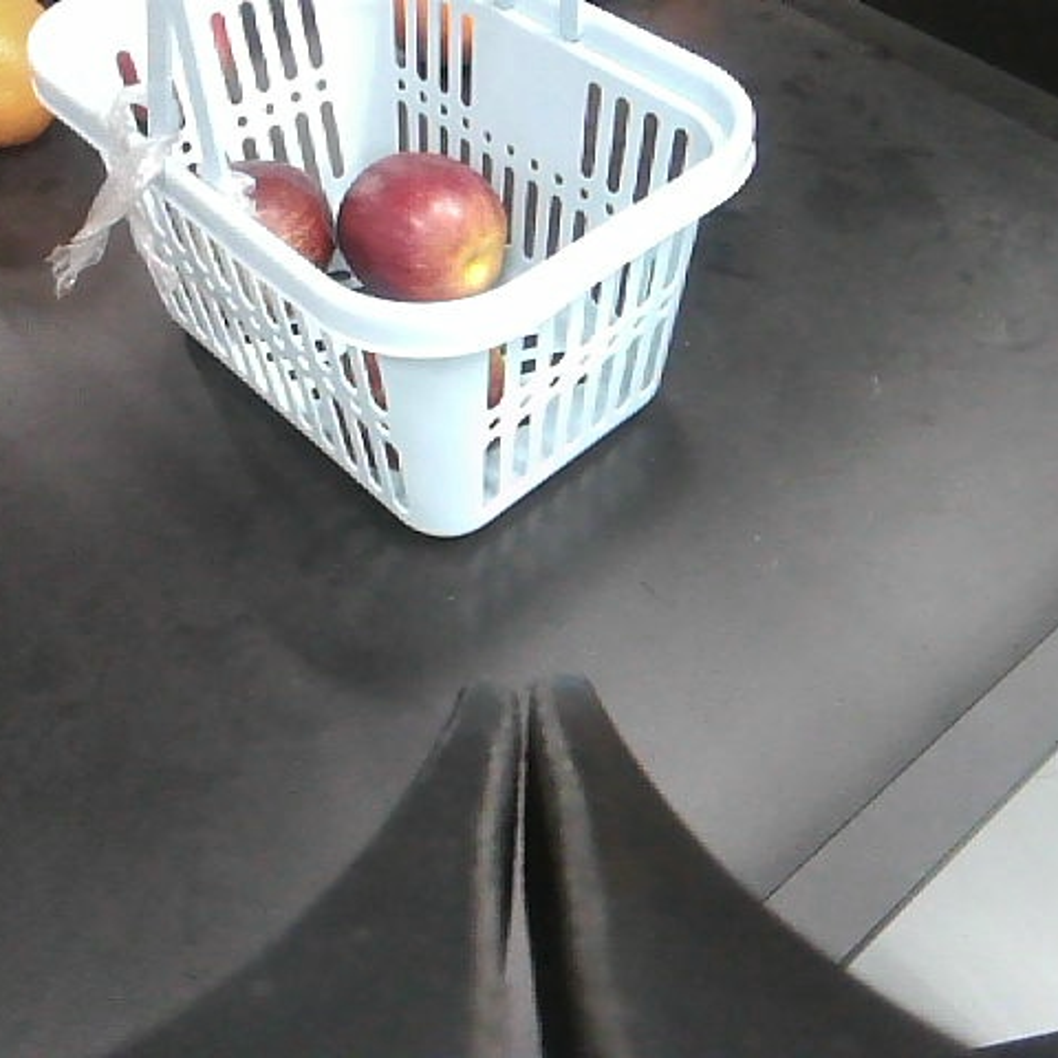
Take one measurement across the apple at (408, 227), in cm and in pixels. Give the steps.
True size ~ 8.1 cm
Edge pixels: (338, 227), (508, 227)
Size in pixels = 508 - 338 = 170 px
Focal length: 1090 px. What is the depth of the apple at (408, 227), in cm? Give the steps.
Depth = focal length * true size / size in pixels = 1090 * 8.1 / 170 = 51.9 cm
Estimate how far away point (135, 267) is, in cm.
57.8
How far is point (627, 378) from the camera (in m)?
0.482
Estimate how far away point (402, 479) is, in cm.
43.8
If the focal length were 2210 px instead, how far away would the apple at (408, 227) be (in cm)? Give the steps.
Depth = focal length * true size / size in pixels = 2210 * 8.1 / 170 = 105.3 cm
